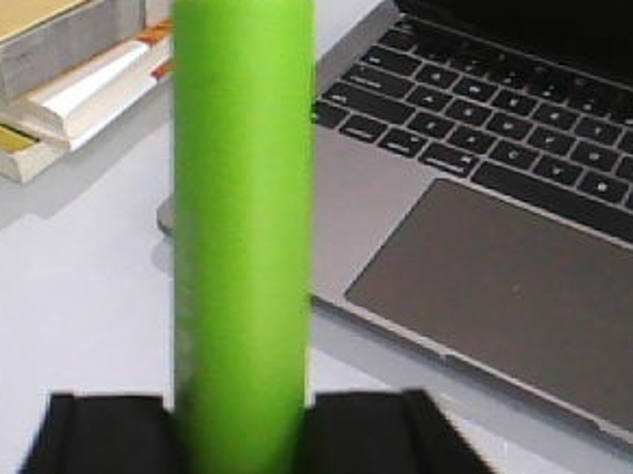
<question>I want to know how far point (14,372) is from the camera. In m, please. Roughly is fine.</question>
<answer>0.36 metres</answer>
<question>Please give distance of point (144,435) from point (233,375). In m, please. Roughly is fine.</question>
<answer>0.01 metres</answer>
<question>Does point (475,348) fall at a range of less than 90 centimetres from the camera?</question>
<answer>yep</answer>
